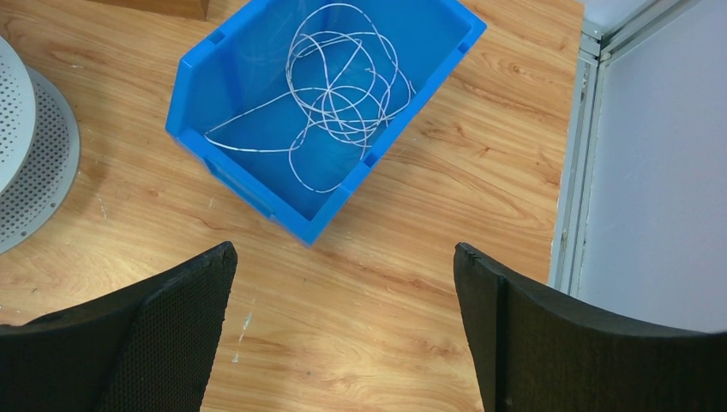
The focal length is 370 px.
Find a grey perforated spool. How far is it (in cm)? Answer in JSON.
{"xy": [33, 195], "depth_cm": 29.8}
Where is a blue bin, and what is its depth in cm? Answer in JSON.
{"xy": [233, 76], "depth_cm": 30.7}
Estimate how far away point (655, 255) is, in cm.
38.6
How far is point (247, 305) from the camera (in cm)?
33.1
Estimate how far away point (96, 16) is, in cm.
36.1
